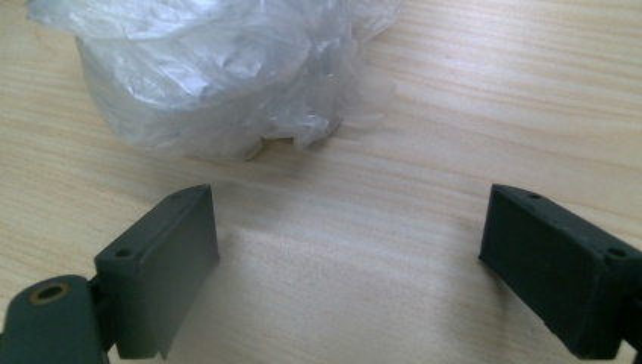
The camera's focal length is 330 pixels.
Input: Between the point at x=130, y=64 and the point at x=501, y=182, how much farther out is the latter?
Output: Approximately 49 millimetres.
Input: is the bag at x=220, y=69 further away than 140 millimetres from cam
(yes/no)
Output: No.
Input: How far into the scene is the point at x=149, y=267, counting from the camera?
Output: 61 millimetres or so.
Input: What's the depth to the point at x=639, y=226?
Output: The point at x=639, y=226 sits about 111 millimetres away.
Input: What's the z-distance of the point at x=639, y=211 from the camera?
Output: Depth: 114 millimetres.
